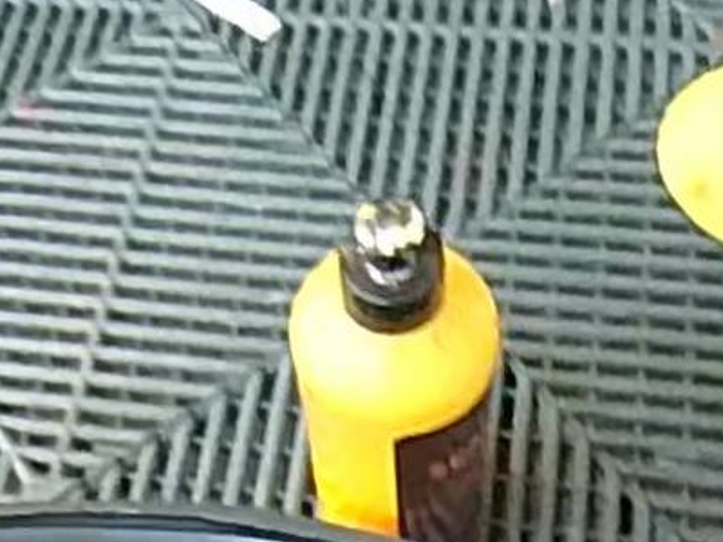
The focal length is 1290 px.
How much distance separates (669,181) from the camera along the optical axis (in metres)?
0.587

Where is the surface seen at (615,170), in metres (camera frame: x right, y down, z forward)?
(0.120, -0.047, 0.619)

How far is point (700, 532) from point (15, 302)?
0.318m

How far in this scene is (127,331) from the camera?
582 mm

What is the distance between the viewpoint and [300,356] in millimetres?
398

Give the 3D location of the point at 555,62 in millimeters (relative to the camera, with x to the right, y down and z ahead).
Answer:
(97, -104, 656)

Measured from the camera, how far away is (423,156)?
0.631m

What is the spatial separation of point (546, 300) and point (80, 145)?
0.788 ft

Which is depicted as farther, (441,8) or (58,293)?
(441,8)

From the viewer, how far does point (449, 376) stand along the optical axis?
0.391 meters

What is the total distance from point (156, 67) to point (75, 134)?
55mm

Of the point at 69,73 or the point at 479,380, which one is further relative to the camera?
the point at 69,73

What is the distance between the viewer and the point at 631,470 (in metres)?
0.538

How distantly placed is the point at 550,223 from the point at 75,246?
223mm

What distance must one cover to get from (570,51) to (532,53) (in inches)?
0.74

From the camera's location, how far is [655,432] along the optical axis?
0.547m

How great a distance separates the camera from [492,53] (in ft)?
2.173

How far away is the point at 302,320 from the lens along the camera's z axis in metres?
0.396

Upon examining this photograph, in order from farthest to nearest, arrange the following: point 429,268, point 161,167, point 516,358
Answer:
point 161,167 > point 516,358 > point 429,268

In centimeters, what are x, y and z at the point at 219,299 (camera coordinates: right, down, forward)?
(-6.5, 1.3, 59.1)

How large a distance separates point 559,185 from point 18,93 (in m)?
0.275

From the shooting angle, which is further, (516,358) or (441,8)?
(441,8)

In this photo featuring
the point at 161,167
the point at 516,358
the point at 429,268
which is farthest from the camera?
the point at 161,167
